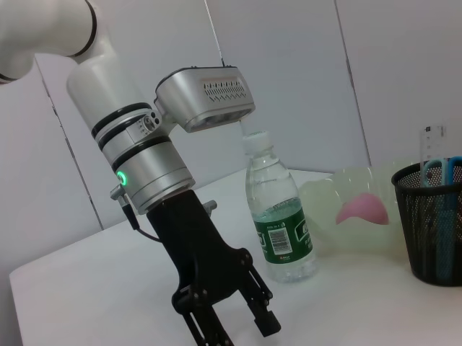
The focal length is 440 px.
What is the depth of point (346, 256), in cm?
53.4
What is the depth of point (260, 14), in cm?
89.3
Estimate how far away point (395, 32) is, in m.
0.64
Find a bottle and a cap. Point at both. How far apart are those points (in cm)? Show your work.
Bottle: pixel (273, 200), depth ≈ 48.5 cm
Cap: pixel (257, 142), depth ≈ 47.7 cm
Offset across the image ≈ 6.6 cm
Depth offset = 48.5 - 47.7 = 0.8 cm
Total distance = √(offset across the image² + depth offset²) = √(6.6² + 0.8²) = 6.6 cm
